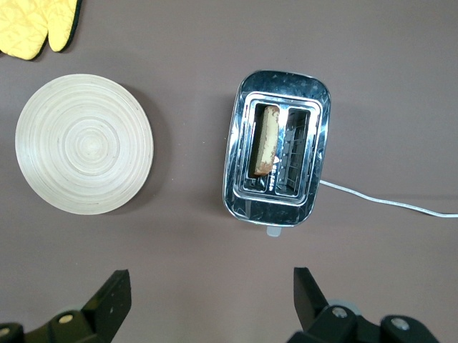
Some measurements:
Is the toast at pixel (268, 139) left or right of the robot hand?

right

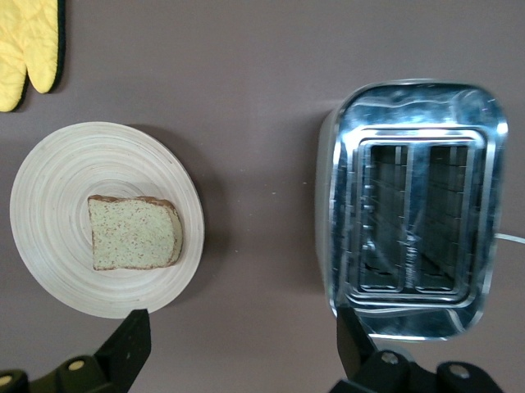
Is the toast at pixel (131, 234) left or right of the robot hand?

left

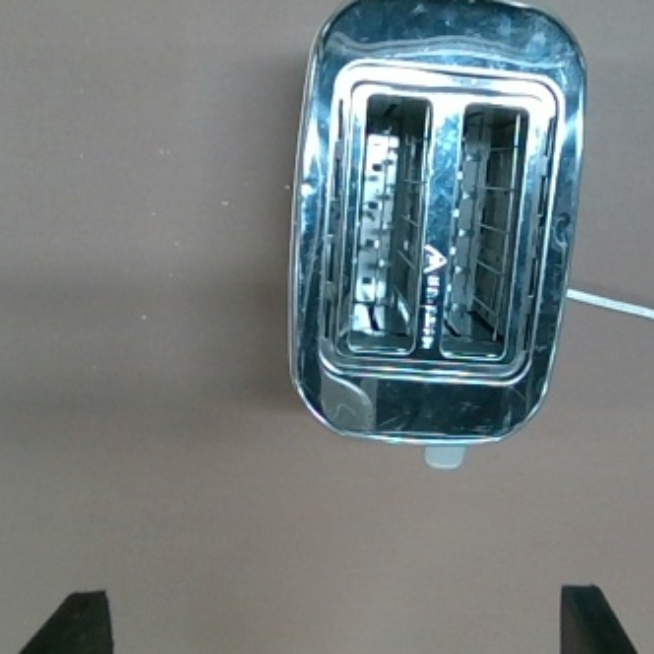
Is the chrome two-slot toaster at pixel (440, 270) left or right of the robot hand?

right

